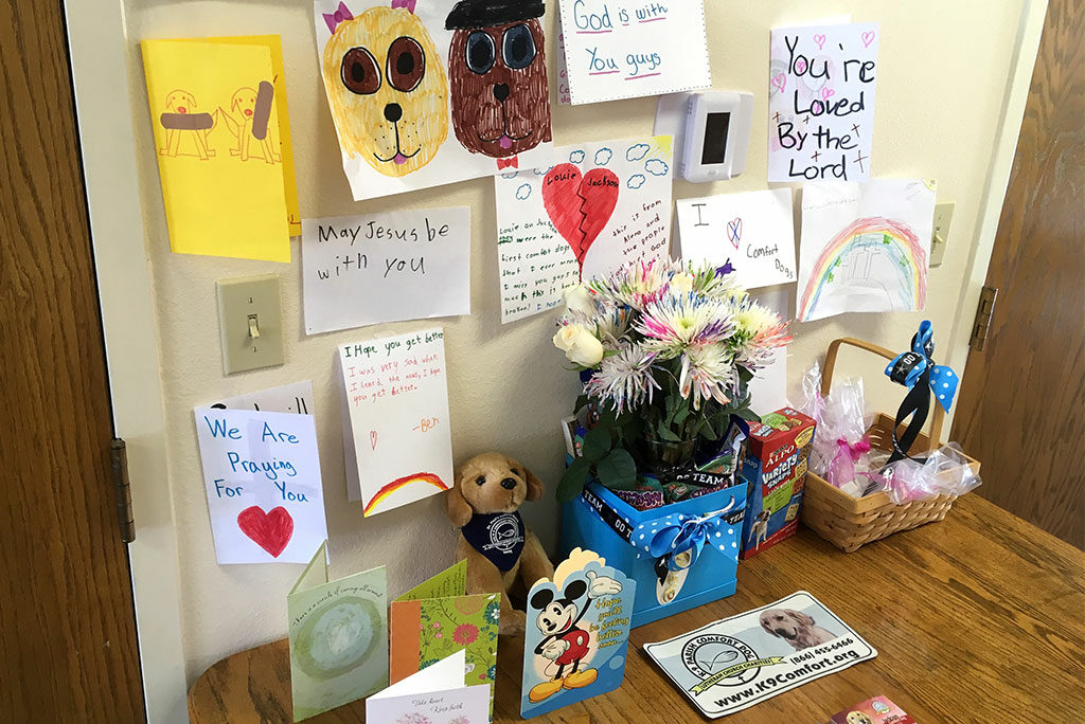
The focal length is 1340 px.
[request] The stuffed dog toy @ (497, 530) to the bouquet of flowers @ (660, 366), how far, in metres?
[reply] 0.27 m
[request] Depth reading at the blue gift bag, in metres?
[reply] 1.50 m
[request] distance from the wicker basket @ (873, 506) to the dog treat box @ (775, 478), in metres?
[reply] 0.13 m
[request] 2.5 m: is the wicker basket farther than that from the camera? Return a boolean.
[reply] False
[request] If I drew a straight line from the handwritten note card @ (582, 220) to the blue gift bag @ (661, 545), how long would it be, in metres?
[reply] 0.38 m
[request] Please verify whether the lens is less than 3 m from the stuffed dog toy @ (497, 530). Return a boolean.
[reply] True
